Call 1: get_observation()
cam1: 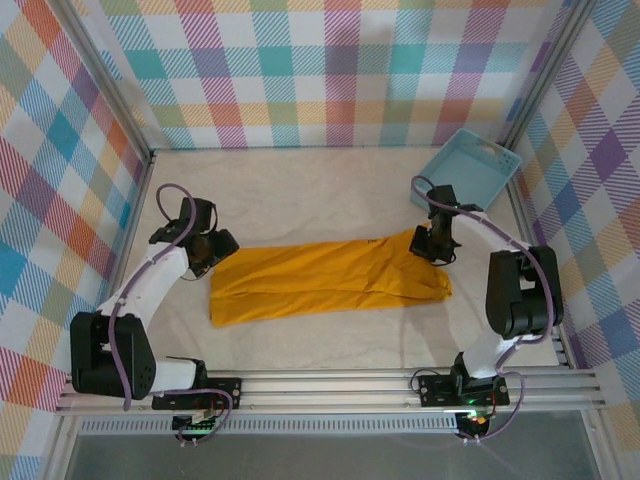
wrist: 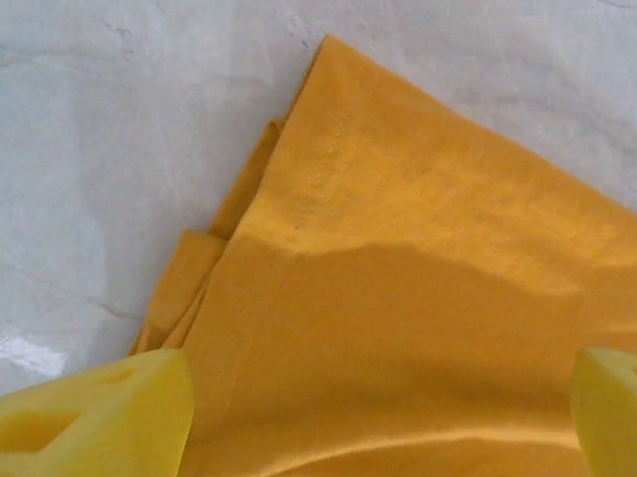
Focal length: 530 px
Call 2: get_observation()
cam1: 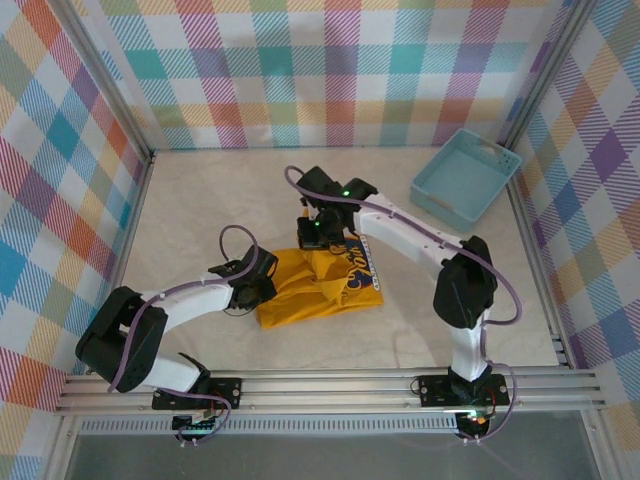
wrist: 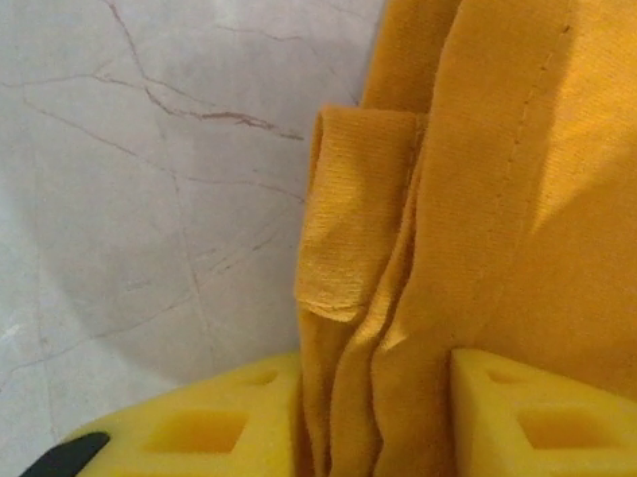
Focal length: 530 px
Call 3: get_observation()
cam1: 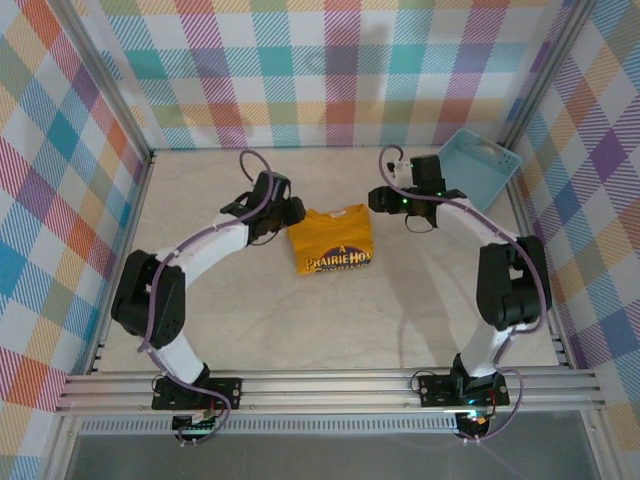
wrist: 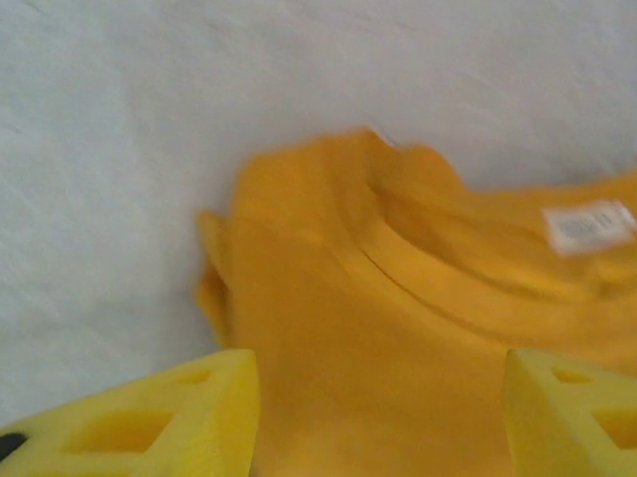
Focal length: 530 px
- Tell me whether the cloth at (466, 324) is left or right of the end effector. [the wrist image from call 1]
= right
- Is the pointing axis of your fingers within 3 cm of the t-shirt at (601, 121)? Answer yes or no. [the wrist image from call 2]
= No.
